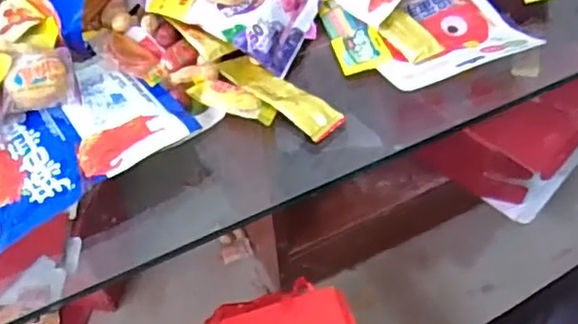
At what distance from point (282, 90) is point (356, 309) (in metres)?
0.508

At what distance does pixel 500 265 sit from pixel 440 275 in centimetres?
9.3

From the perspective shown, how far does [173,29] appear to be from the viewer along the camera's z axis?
49.0cm

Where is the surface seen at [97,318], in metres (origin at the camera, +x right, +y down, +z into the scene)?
(-0.271, 0.223, 0.877)

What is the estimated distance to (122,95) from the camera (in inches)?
17.87

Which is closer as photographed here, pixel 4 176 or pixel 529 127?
pixel 4 176

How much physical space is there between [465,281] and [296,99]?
571mm

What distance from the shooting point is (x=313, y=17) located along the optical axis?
1.712 feet

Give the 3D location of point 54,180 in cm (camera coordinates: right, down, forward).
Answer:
(-15.6, 1.2, 41.2)

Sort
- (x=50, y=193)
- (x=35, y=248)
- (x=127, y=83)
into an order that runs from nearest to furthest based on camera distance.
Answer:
(x=50, y=193)
(x=127, y=83)
(x=35, y=248)

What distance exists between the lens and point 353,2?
0.505 metres

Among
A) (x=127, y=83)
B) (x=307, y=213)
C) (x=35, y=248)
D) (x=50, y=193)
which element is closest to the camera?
(x=50, y=193)

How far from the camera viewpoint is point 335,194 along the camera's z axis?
2.813 feet

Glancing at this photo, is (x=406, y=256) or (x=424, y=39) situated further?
(x=406, y=256)

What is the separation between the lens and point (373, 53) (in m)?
0.495

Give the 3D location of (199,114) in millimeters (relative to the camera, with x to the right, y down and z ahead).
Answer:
(-68, -36, 471)

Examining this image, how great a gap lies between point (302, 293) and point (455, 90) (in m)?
0.282

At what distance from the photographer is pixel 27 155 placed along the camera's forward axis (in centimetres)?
42.7

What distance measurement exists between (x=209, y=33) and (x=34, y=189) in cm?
17.6

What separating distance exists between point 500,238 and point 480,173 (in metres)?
0.167

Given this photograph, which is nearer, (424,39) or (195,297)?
(424,39)

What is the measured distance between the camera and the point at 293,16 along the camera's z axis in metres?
0.504

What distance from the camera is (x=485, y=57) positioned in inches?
18.18
